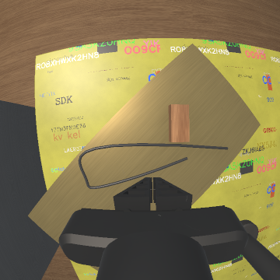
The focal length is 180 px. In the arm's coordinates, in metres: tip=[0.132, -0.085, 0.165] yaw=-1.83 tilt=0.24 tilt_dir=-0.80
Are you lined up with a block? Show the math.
Block: pixel (179, 123)
Where the gripper would land: (143, 161)
Error right in the picture ~ 0.055 m
Error up in the picture ~ 0.060 m
Picture right, in the arm's axes = (cos(yaw), sin(yaw)) = (cos(-1.83), sin(-1.83)) = (-0.256, -0.967)
Picture up, in the arm's axes = (-sin(yaw), cos(yaw)) = (0.967, -0.256)
Move = error right * picture right + error up * picture up = 0.055 * (-0.256, -0.967) + 0.060 * (0.967, -0.256) = (0.044, -0.069) m
New position = tip + move = (0.132, -0.085) + (0.044, -0.069) = (0.176, -0.154) m
Length of the move = sqrt(0.044**2 + (-0.069)**2) = 0.082 m
Lined up (within 0.02 m)? 0.082 >= 0.02, so no
